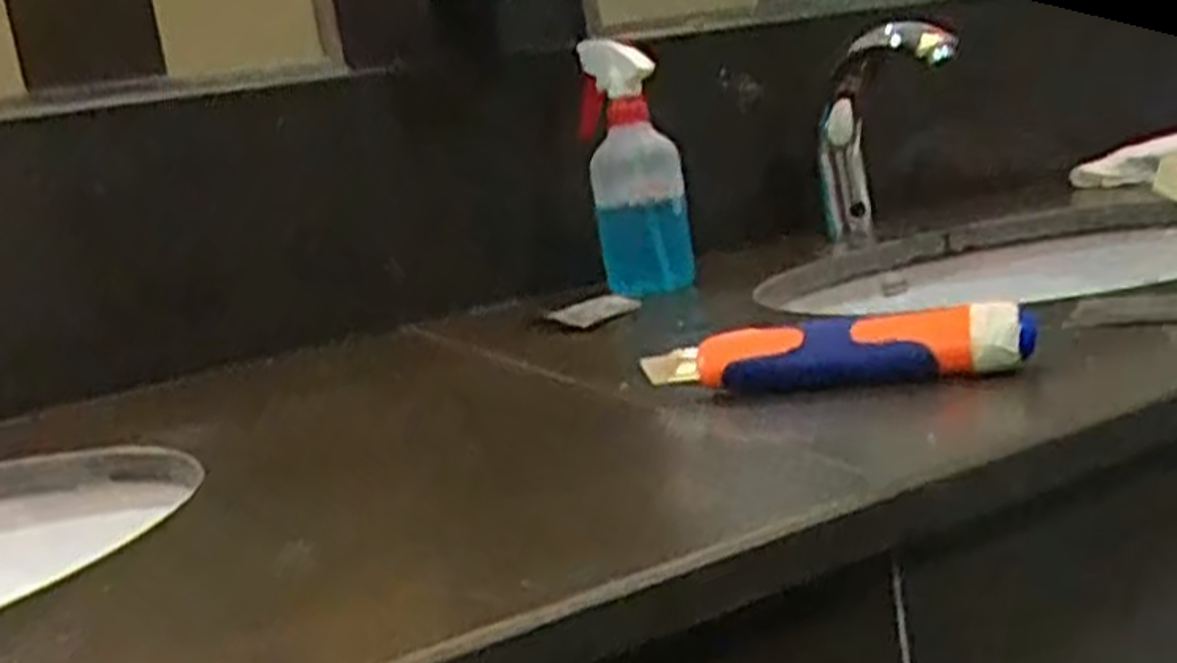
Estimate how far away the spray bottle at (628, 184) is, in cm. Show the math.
Opposite edges: (610, 38), (654, 294)
Real size across the view ≈ 19.3 cm
Size in the image = √((654 - 610)² + (294 - 38)²) = 260 px
Focal length ≈ 1110 px
Depth = focal length · real size / size in the image = 1110 · 19.3 / 260 = 82.4 cm
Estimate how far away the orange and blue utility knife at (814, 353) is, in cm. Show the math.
Opposite edges: (643, 373), (1039, 331)
Real size across the view ≈ 17.1 cm
Size in the image = √((1039 - 643)² + (373 - 331)²) = 398 px
Depth = focal length · real size / size in the image = 1110 · 17.1 / 398 = 47.7 cm
